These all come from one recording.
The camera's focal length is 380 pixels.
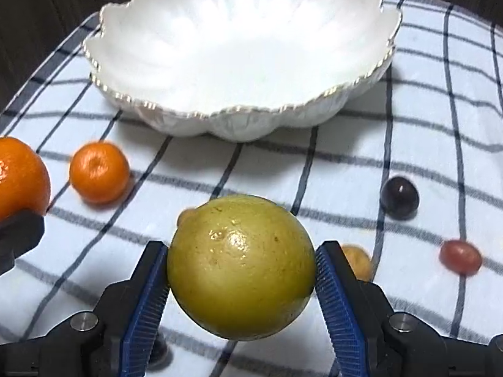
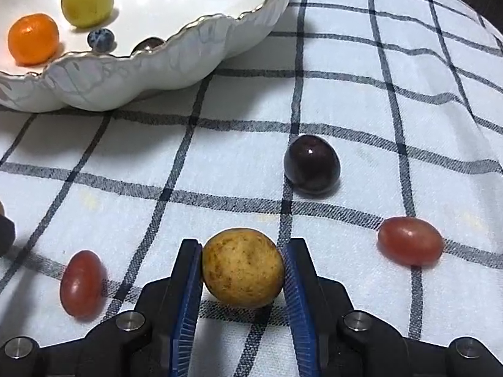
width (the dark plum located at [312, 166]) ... 26 mm
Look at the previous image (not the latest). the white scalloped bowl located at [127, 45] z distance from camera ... 360 mm
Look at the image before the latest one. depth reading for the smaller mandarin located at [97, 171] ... 256 mm
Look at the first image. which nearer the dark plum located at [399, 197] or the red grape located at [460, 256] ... the red grape
